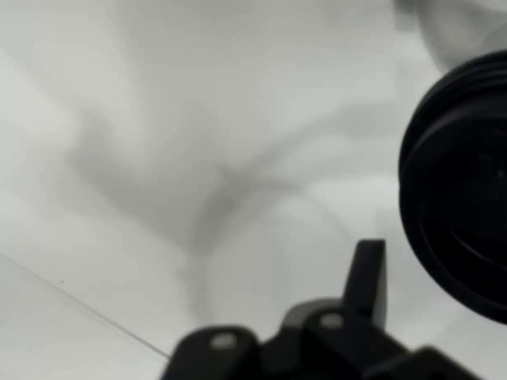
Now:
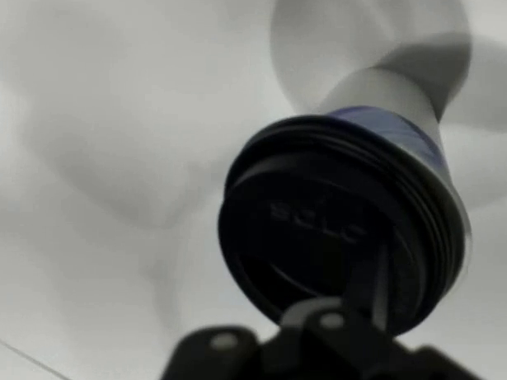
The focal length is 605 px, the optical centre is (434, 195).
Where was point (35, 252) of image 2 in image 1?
[158, 233]
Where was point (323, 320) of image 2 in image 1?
on the gripper
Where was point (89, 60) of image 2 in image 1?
[218, 22]
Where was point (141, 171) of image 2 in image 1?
[268, 143]
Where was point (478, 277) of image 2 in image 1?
out of view
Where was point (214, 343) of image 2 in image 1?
on the gripper
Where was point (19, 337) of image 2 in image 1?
[140, 323]
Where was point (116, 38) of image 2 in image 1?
out of view
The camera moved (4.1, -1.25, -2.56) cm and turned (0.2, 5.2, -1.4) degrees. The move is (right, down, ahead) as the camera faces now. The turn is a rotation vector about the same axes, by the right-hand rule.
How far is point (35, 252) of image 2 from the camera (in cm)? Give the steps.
In image 1: (158, 233)
Lens distortion: small
With the camera's turn undone = (158, 233) rotated by (-0.2, -5.2, 1.4) degrees = (88, 229)
Shift in x = 88 - 35 = 53 px
Pixels from centre = 88 - 434 = -346 px
Depth = (focal length * move right - pixels from centre * move ahead) / shift = (605 * 4.1 - (-346) * (-2.56)) / 53 = (2480.5 - 885.76) / 53 = 1594.74 / 53 = 30.1 cm
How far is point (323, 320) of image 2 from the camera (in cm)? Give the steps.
In image 1: it moves with the camera, so can't triangulate
Estimated depth ≈ 11.5 cm
